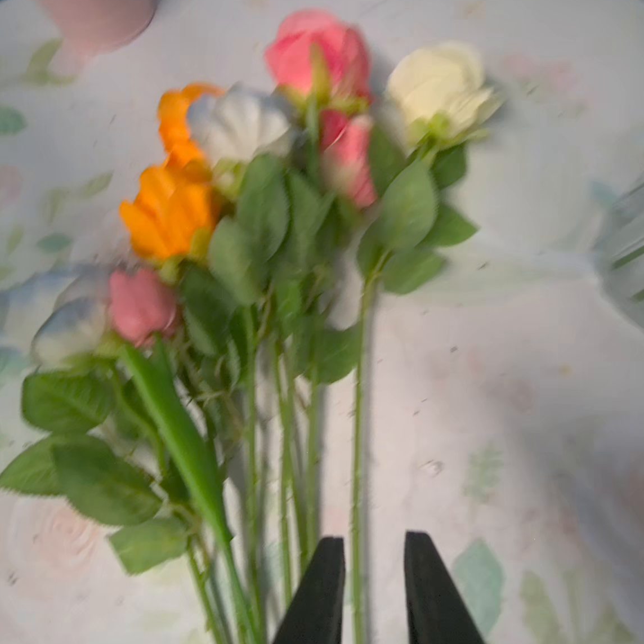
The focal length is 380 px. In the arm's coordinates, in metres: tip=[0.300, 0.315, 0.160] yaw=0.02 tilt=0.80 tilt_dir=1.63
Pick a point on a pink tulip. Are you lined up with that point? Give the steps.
Pink tulip: at (143, 300)
Going straight down, the gripper lands at: (375, 504)
Offset right in the picture ≈ -0.138 m
Offset up in the picture ≈ 0.107 m
Picture right, in the arm's axes = (cos(yaw), sin(yaw)) = (cos(0.02), sin(0.02)) = (1.000, 0.020)
Picture up, in the arm's axes = (-sin(yaw), cos(yaw)) = (-0.020, 1.000)
Move = offset right × picture right + offset up × picture up = -0.138 × (1.000, 0.020) + 0.107 × (-0.020, 1.000) = (-0.140, 0.104) m
New position = tip + move = (0.300, 0.315) + (-0.140, 0.104) = (0.160, 0.419) m
Distance to move = √((-0.140)² + 0.104²) = 0.174 m
Lined up (within 0.02 m)? 0.174 ≥ 0.02, so no
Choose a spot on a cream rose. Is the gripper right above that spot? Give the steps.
Cream rose: at (436, 80)
Going straight down, the gripper lands at: (375, 504)
Offset right in the picture ≈ 0.042 m
Offset up in the picture ≈ 0.254 m
Picture right, in the arm's axes = (cos(yaw), sin(yaw)) = (cos(0.02), sin(0.02)) = (1.000, 0.020)
Picture up, in the arm's axes = (-sin(yaw), cos(yaw)) = (-0.020, 1.000)
Move = offset right × picture right + offset up × picture up = 0.042 × (1.000, 0.020) + 0.254 × (-0.020, 1.000) = (0.037, 0.255) m
New position = tip + move = (0.300, 0.315) + (0.037, 0.255) = (0.337, 0.570) m
Distance to move = √(0.037² + 0.255²) = 0.258 m
Lined up (within 0.02 m)? 0.258 ≥ 0.02, so no
